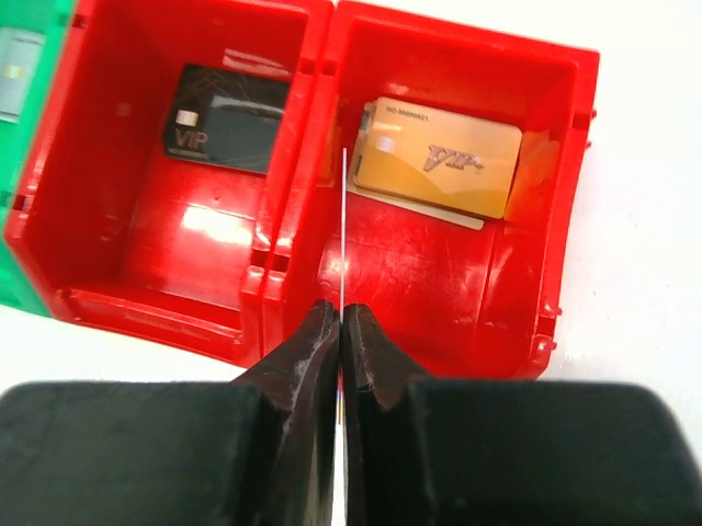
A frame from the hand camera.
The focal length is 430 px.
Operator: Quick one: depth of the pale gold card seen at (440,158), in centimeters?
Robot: 24.3 centimeters.
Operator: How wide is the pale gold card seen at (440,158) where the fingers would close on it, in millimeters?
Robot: 53 millimeters.
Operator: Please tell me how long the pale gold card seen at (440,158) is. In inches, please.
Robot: 3.5 inches.
